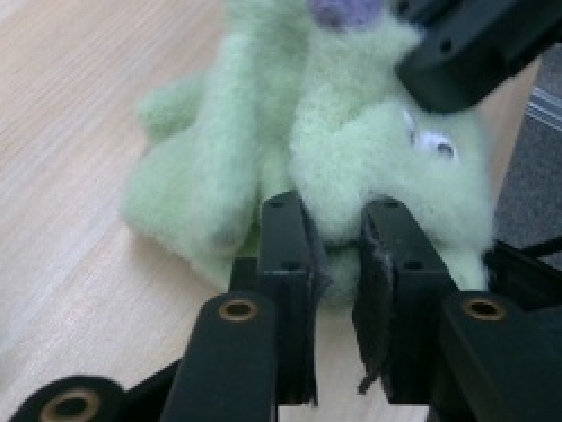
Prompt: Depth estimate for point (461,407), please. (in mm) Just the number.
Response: 67

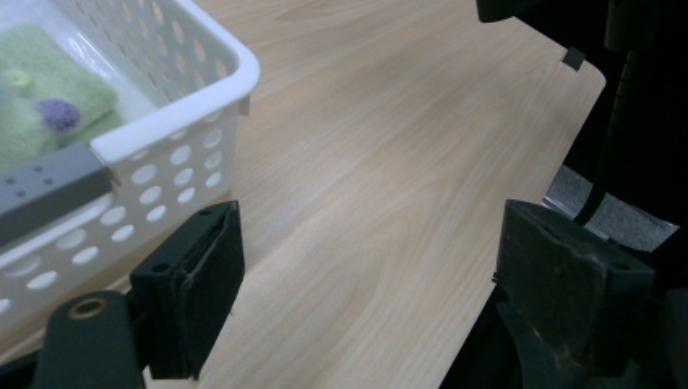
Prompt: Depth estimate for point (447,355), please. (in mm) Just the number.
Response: 173

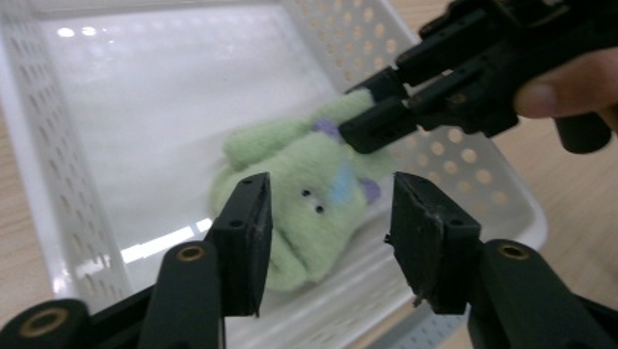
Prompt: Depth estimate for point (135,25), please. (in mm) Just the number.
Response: 241

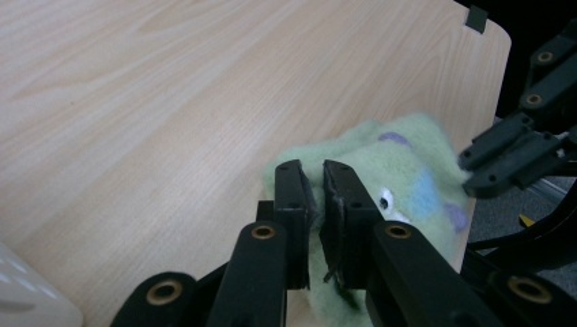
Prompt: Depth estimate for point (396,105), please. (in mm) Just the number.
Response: 224

